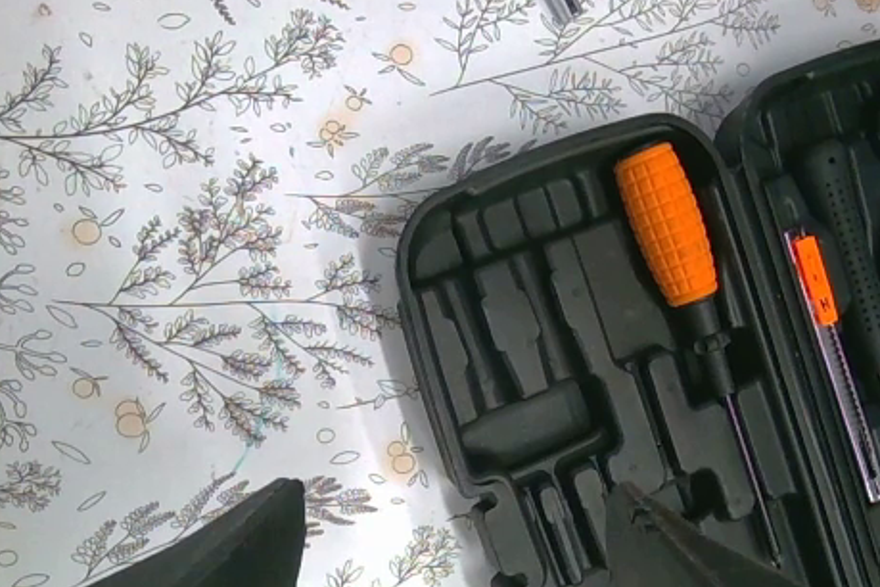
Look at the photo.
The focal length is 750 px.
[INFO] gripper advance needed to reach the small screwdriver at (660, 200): 16 centimetres
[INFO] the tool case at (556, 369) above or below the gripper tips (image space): above
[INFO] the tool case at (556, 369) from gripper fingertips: 15 centimetres
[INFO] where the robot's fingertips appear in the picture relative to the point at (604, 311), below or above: below
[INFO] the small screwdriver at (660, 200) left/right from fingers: right: 8 centimetres
